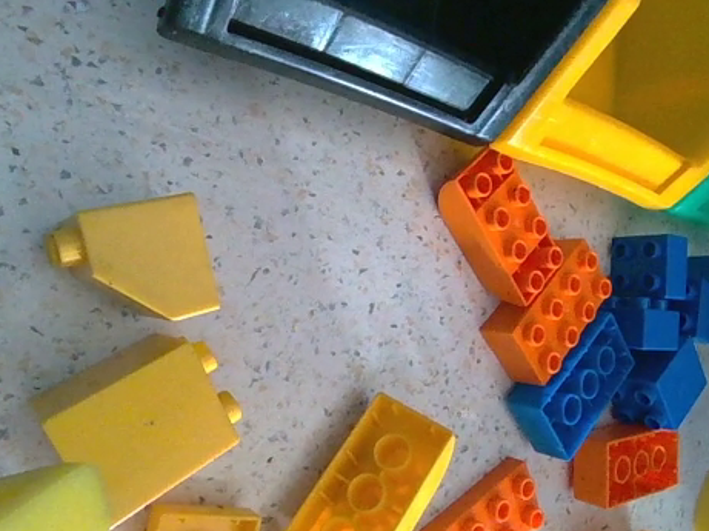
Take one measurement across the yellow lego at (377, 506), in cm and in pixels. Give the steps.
Real size ~ 3.4 cm
Edge pixels: (325, 472), (411, 529)
Apparent size = sqrt((411 - 325)**2 + (529 - 472)**2) = 103 px
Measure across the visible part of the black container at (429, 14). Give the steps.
Real size ~ 13.1 cm
Edge pixels: (159, 25), (586, 25)
Apparent size = 586 - 159 = 427 px
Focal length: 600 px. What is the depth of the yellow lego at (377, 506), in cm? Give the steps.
Distance = focal length * real size / apparent size = 600 * 3.4 / 103 = 19.8 cm
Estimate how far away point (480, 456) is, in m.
0.259
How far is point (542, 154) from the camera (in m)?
0.231
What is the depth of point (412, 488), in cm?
19.7
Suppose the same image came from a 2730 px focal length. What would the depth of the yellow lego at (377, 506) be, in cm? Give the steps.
Distance = focal length * real size / apparent size = 2730 * 3.4 / 103 = 90.1 cm
